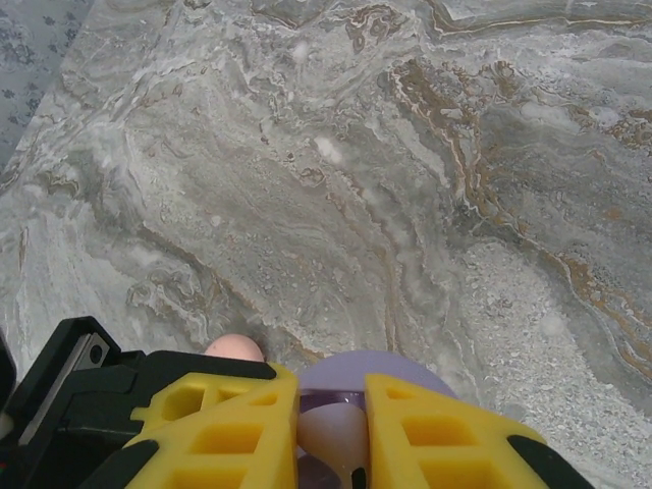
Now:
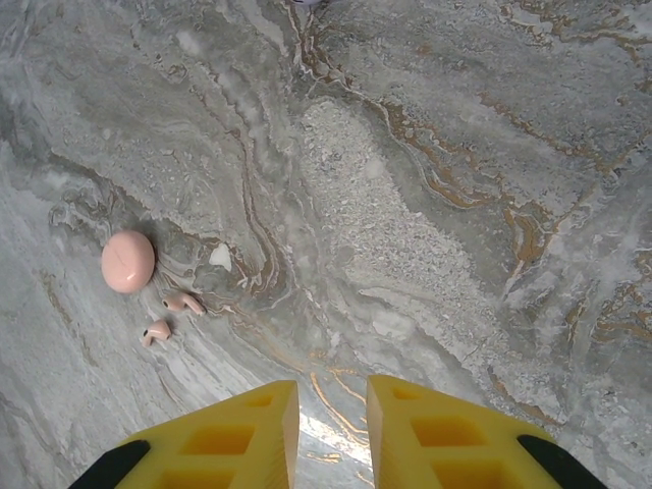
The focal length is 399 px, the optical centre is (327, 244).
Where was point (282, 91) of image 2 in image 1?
[441, 221]
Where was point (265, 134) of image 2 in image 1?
[417, 262]
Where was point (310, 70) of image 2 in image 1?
[475, 207]
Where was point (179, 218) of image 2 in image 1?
[300, 331]
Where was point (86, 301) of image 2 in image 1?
hidden
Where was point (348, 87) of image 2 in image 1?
[522, 233]
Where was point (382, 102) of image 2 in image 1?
[562, 257]
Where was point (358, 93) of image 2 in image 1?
[533, 242]
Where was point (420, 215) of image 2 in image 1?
[611, 387]
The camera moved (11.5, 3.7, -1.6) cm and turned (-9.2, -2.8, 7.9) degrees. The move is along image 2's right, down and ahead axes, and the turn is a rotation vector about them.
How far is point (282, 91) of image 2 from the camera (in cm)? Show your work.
Match in image 1: (441, 221)
Lens distortion: small
With the camera's turn undone = (441, 221) rotated by (9.2, 2.8, -7.9) degrees = (457, 137)
Parallax in x = 457 - 282 = 175 px
Pixels from centre = 457 - 327 = 130 px
Depth = (focal length * move right - pixels from centre * move ahead) / parallax = (399 * 11.5 - 130 * (-1.6)) / 175 = (4588.5 - (-208)) / 175 = 4796.5 / 175 = 27.4 cm
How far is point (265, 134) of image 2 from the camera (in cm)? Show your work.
Match in image 1: (417, 262)
Lens distortion: small
With the camera's turn undone = (417, 262) rotated by (9.2, 2.8, -7.9) degrees = (436, 183)
Parallax in x = 436 - 265 = 171 px
Pixels from centre = 436 - 327 = 109 px
Depth = (focal length * move right - pixels from centre * move ahead) / parallax = (399 * 11.5 - 109 * (-1.6)) / 171 = (4588.5 - (-174.4)) / 171 = 4762.9 / 171 = 27.9 cm
